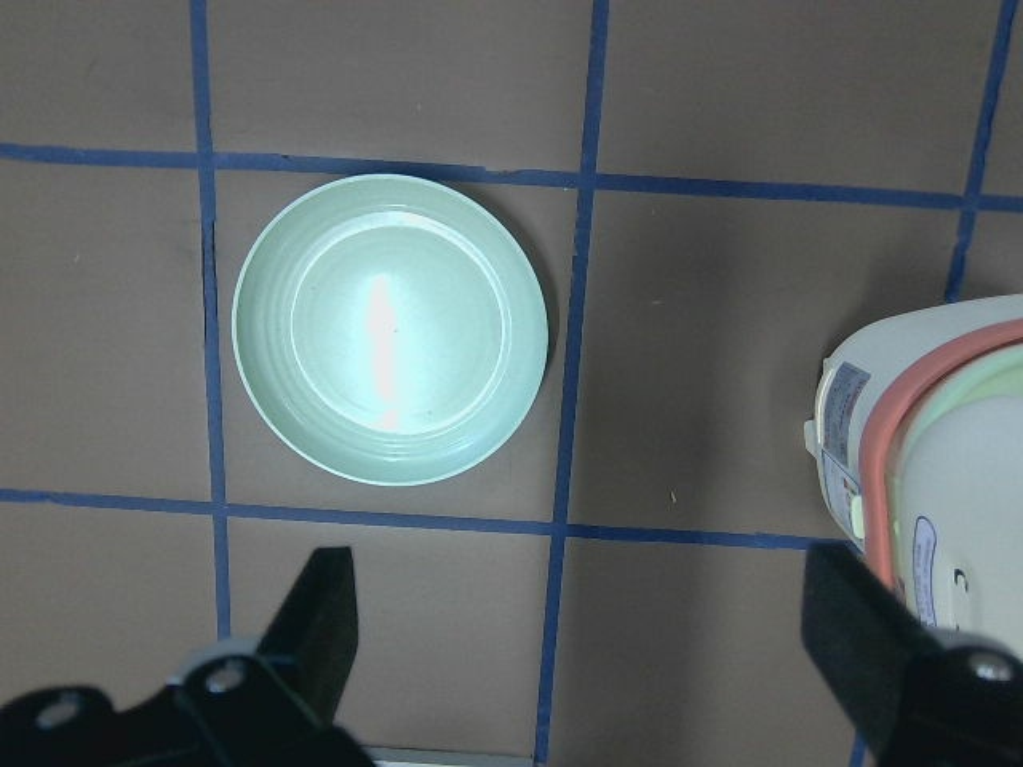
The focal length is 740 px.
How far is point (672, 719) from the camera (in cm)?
53.5
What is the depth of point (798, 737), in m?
0.535
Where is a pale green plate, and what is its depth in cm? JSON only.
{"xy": [389, 318], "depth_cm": 48.6}
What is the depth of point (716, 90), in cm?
46.0
